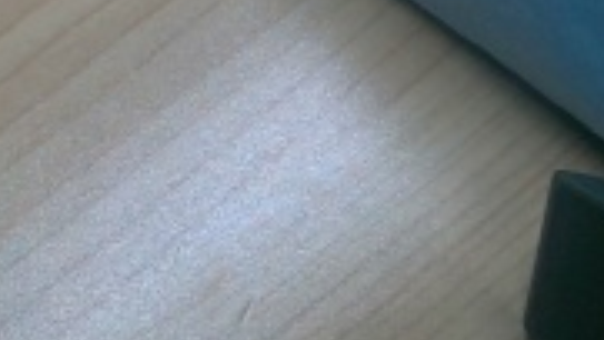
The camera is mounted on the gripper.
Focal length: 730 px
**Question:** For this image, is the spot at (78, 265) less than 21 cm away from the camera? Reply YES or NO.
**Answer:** YES

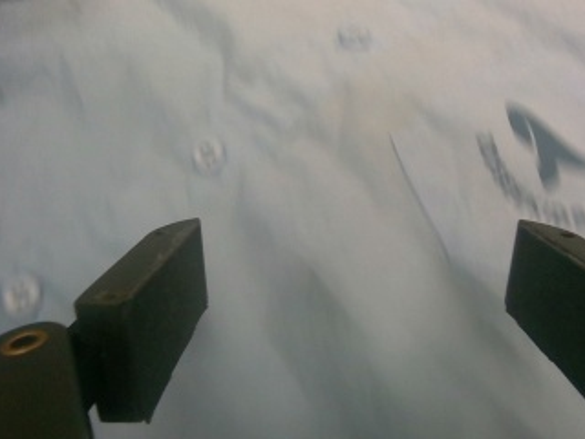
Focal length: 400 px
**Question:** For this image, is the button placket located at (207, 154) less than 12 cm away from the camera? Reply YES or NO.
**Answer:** NO

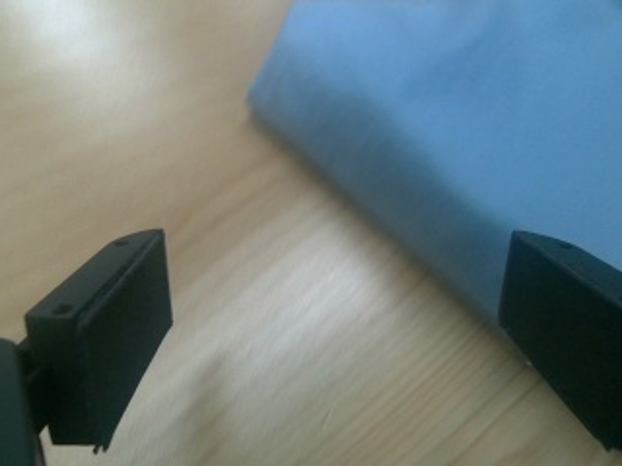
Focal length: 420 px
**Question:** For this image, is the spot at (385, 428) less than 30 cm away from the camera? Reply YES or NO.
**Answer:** YES

